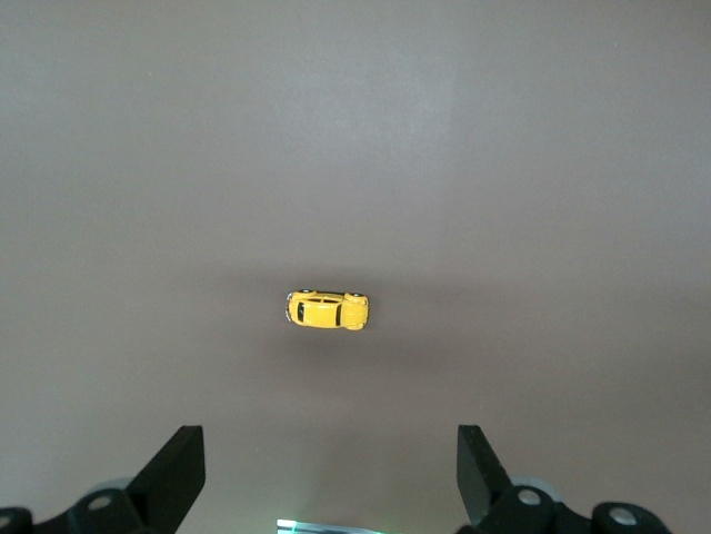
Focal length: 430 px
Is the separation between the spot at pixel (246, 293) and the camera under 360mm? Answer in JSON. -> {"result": false}
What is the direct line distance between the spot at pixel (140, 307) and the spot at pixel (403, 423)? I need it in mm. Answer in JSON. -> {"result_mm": 408}
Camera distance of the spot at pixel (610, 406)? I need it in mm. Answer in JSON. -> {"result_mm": 607}
